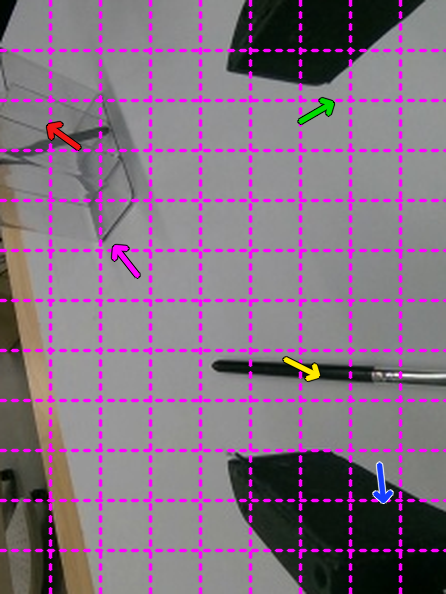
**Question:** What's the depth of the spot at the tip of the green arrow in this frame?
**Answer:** 22.3 centimetres.

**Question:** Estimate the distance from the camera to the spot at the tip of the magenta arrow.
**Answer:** 35.5 centimetres.

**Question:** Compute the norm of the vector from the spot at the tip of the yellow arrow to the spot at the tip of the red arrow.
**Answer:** 25.3 centimetres.

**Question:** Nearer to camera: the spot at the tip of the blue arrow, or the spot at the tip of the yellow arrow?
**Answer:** The spot at the tip of the blue arrow.

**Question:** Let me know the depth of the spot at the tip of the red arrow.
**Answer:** 31.8 centimetres.

